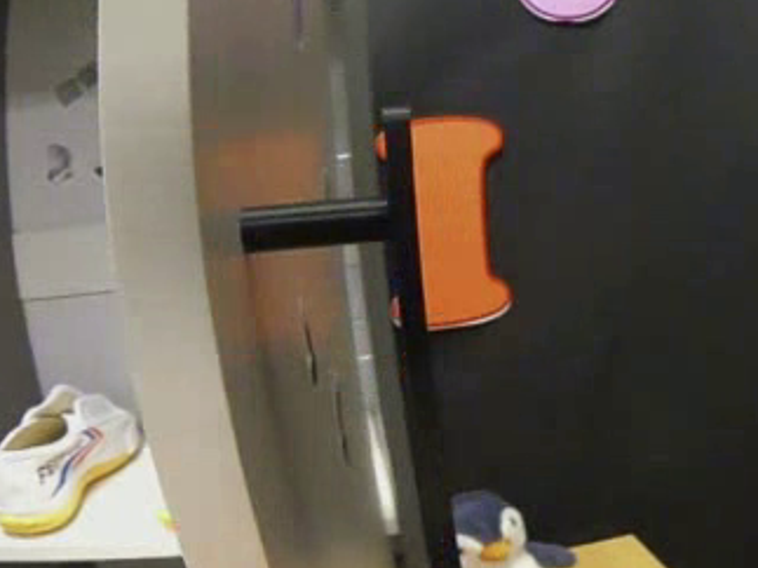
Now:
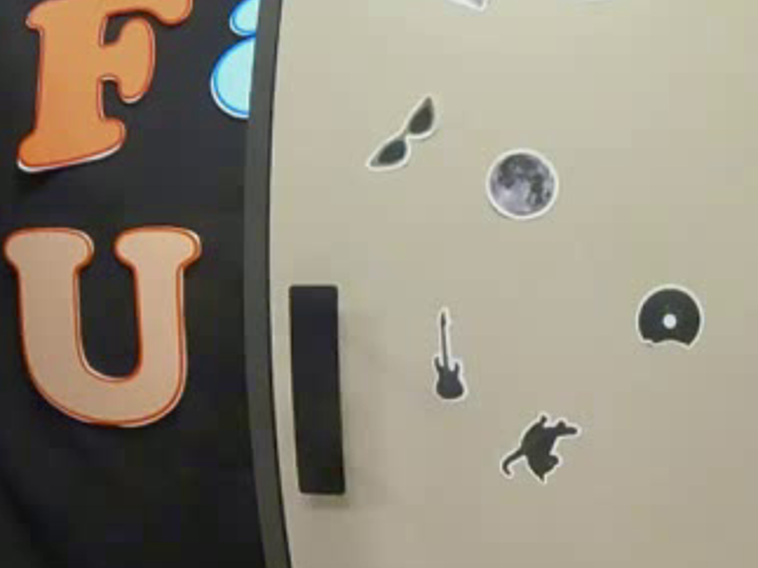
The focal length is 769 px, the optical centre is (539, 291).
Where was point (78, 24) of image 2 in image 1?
out of view
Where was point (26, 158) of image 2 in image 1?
out of view
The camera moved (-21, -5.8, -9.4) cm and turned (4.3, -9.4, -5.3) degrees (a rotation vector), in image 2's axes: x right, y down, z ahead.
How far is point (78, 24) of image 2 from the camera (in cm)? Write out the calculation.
In image 1: out of view, so can't triangulate
Estimated depth ~ 91.7 cm
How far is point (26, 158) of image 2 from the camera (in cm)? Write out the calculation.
In image 1: out of view, so can't triangulate
Estimated depth ~ 92.3 cm
